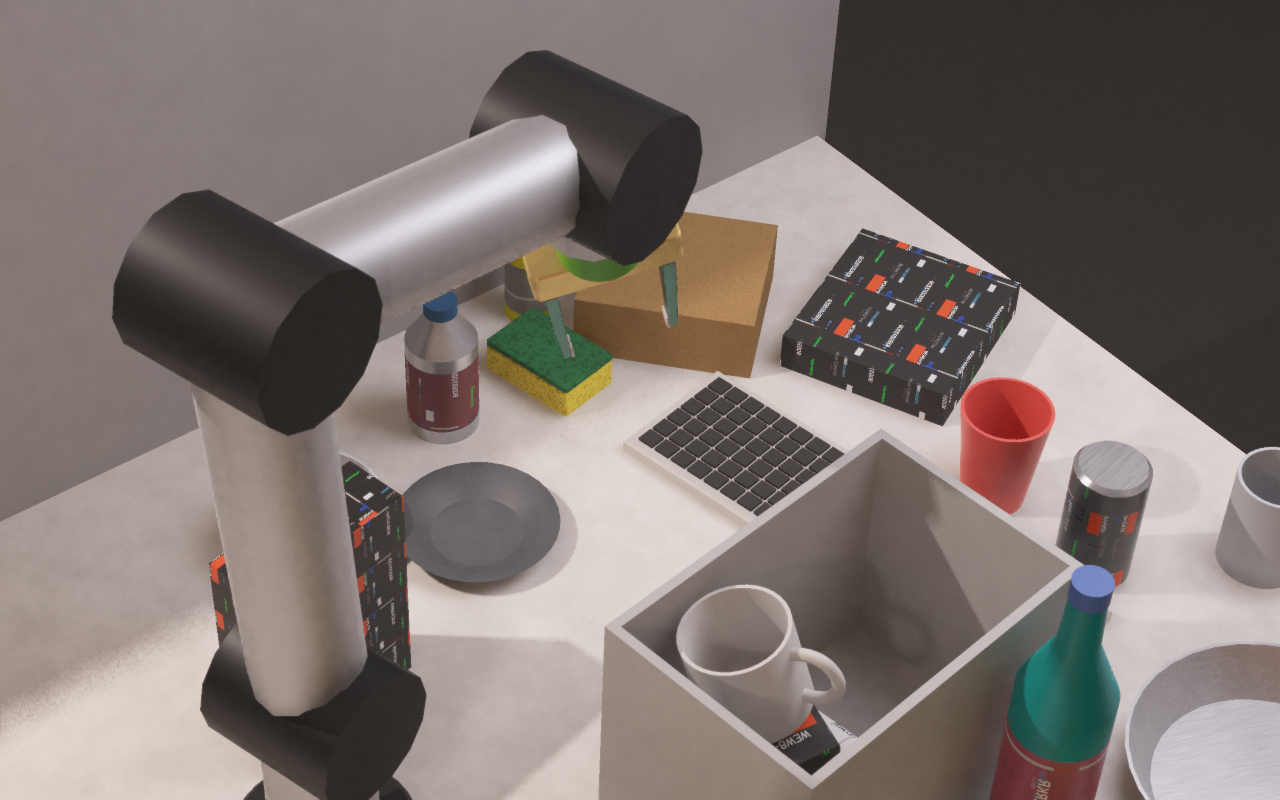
Report the point-to-point distance between the surface at (800, 334) and the box seen at (900, 326).
(A) 0.04 meters
(B) 0.01 meters
(C) 0.09 meters
(D) 0.02 meters
-> C
Report the point-to-point distance between the mug seen at (744, 642) and the can seen at (1105, 506).
(A) 0.76 meters
(B) 0.17 meters
(C) 0.08 meters
(D) 0.36 meters
-> D
Report the point-to-point distance between the bottle seen at (442, 373) and the surface at (984, 413).
(A) 0.80 meters
(B) 0.47 meters
-> B
Report the point-to-point distance between the surface at (385, 3) and the surface at (311, 202).
(A) 0.04 meters
(B) 0.06 meters
(C) 0.11 meters
(D) 0.19 meters
-> D
Report the point-to-point distance between the surface at (1121, 28) and the surface at (502, 363).
(A) 1.92 meters
(B) 1.11 meters
(C) 3.30 meters
-> A
the camera and the surface at (502, 363) less than 1.8 meters apart?
(A) No
(B) Yes
-> A
Which is at a greater distance from the camera, the surface at (984, 413) or the mug seen at (744, 642)?
(A) the mug seen at (744, 642)
(B) the surface at (984, 413)
-> B
which one closer to camera, the box seen at (900, 326) or the surface at (1121, 28)?
(A) the surface at (1121, 28)
(B) the box seen at (900, 326)
-> B
